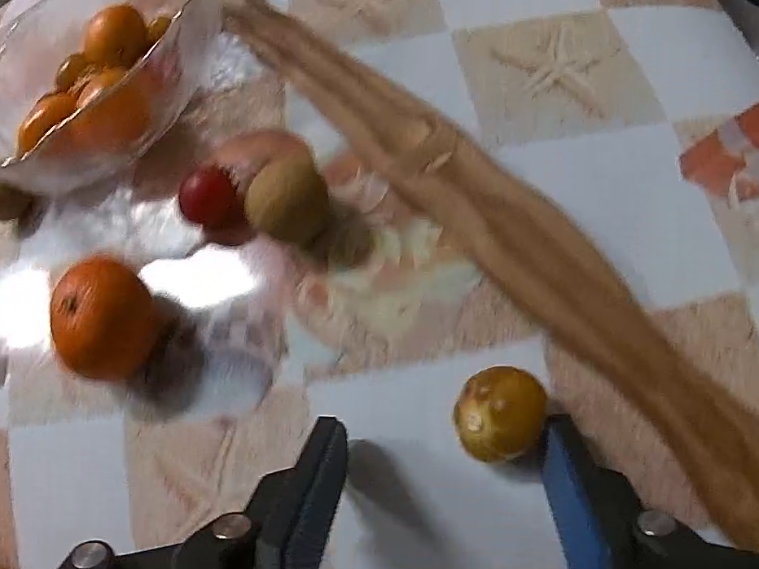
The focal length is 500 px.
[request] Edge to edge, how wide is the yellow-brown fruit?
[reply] About 2.2 cm across.
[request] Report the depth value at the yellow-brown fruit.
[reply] Roughly 11.1 cm.
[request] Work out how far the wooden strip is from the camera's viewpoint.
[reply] It's about 13.1 cm away.
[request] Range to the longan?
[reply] Roughly 13.1 cm from the viewpoint.
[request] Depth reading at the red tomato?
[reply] 14.3 cm from the camera.
